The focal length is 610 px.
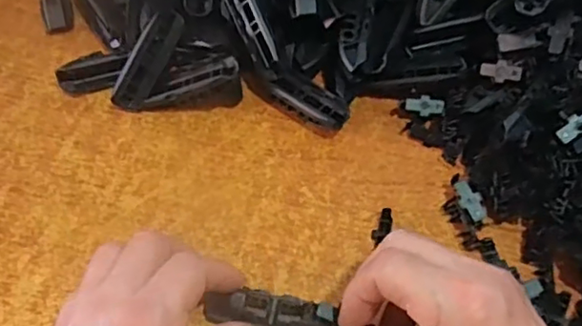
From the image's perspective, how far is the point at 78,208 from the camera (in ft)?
1.223

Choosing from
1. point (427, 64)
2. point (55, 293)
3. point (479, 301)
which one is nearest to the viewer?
point (479, 301)

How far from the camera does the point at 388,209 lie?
1.230 feet

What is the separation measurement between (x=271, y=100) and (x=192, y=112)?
0.181ft

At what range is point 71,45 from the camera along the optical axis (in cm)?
45.2

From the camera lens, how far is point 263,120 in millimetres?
418

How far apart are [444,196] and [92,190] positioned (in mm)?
222

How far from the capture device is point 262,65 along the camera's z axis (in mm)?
413

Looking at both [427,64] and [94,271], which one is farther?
[427,64]

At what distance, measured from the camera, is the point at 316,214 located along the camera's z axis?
37.7cm

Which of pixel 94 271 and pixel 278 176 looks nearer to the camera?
pixel 94 271

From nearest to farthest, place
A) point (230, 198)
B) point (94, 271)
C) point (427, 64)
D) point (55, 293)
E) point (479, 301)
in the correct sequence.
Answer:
point (479, 301) → point (94, 271) → point (55, 293) → point (230, 198) → point (427, 64)

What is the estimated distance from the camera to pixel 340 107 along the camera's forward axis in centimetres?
40.6

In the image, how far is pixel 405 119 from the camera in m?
0.419

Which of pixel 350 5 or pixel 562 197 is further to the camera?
pixel 350 5

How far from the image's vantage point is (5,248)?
0.355 m

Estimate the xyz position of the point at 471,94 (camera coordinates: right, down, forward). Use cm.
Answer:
(12.2, -4.6, 41.9)

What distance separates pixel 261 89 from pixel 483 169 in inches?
6.11

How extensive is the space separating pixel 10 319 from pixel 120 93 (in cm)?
15.9

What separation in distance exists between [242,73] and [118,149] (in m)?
0.102

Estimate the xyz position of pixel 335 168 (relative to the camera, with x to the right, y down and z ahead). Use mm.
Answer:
(29, 3, 398)

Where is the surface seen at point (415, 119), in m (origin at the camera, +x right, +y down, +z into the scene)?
(0.084, -0.029, 0.416)

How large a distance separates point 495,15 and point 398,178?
0.123 metres
